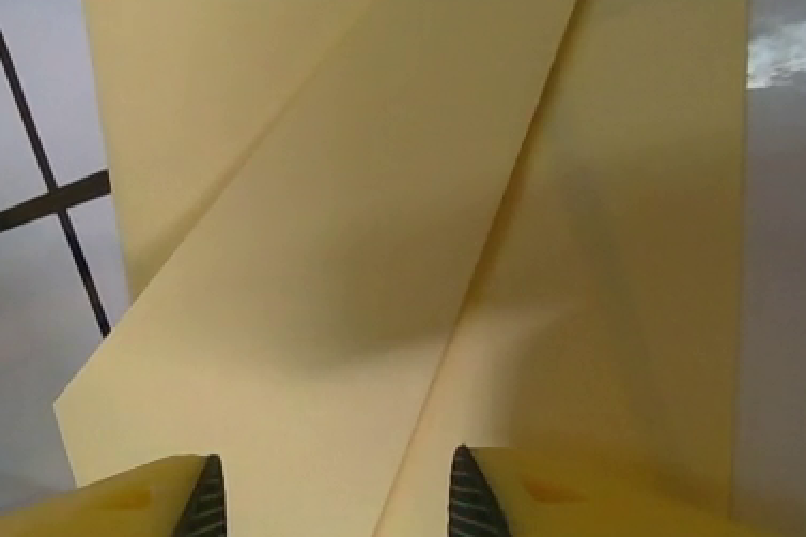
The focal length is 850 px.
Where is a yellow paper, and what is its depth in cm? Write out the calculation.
Pixel: (593, 349)
Endpoints: (474, 287), (734, 386)
Size in the image = √((734 − 474)² + (386 − 287)²) = 278 px
Actual size ≈ 2.7 cm
Depth = focal length × actual size ÷ size in the image = 850 × 2.7 ÷ 278 = 8.3 cm
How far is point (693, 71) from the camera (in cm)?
7.2
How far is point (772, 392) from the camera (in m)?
0.075
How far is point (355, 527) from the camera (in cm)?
11.9
